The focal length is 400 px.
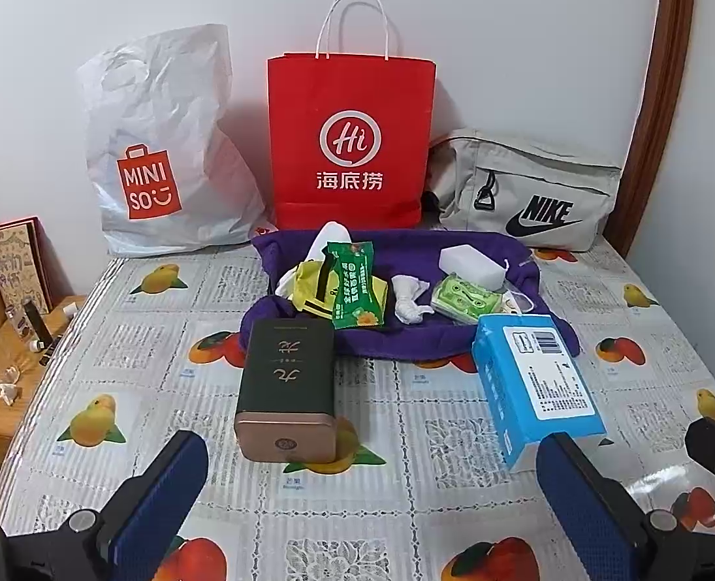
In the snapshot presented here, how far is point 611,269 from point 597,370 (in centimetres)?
28.9

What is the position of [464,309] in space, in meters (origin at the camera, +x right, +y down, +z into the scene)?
(0.123, 0.021, 0.449)

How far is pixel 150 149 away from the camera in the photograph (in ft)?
1.44

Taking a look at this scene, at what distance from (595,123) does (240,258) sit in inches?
28.16

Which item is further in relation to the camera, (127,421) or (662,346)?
(662,346)

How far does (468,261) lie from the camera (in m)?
0.51

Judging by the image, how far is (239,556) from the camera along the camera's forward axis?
0.815 feet

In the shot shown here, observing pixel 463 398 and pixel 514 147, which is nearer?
pixel 463 398

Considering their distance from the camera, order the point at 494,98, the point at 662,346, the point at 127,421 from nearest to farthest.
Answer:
1. the point at 127,421
2. the point at 662,346
3. the point at 494,98

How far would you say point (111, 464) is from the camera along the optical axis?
0.977 feet

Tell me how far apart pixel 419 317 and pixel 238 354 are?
20.8 centimetres

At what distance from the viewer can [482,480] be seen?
1.027ft

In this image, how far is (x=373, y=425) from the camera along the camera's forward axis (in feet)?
1.19

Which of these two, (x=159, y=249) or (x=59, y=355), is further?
(x=159, y=249)

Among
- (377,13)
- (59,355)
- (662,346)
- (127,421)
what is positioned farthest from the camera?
(377,13)

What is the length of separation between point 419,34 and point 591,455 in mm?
647

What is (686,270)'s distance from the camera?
0.60m

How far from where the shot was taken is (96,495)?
0.27 meters

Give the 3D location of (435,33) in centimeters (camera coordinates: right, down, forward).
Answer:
(12.3, -43.0, 55.9)

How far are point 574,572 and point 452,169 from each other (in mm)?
571

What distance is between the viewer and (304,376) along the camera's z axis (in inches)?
12.79

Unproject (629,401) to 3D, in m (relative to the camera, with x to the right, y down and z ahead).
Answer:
(0.324, 0.126, 0.385)

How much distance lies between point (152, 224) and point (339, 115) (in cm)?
29.9
